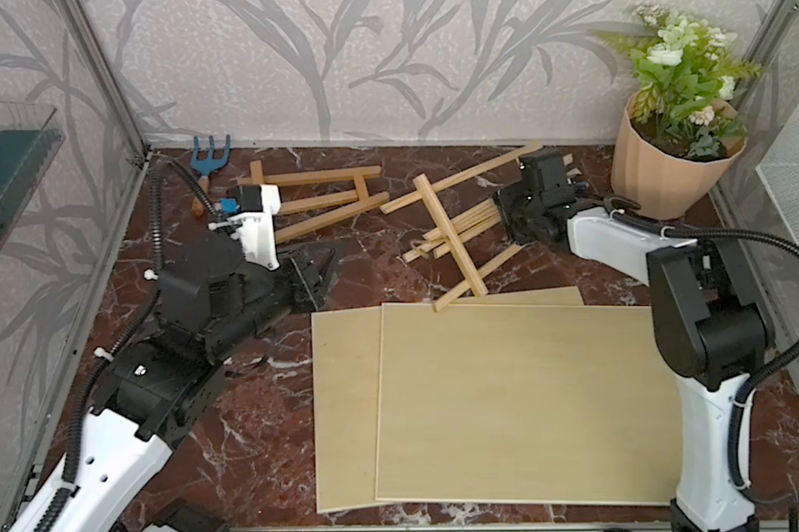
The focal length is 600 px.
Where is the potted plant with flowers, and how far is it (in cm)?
(680, 132), 105.4 cm
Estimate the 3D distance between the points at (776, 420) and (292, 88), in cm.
97.2
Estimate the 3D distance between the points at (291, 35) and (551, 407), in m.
0.759
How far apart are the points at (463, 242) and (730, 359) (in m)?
0.474
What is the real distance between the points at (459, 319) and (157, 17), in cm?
73.3
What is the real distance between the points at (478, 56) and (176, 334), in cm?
78.2
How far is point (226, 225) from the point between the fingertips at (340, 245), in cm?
14.6
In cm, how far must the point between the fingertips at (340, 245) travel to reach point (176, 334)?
22.4
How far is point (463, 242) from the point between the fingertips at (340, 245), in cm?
33.6
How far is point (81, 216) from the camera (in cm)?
107.5
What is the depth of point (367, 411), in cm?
87.7
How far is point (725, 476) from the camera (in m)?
0.618
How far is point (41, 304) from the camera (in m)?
0.951
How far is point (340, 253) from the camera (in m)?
0.688
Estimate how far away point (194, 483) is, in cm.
82.4
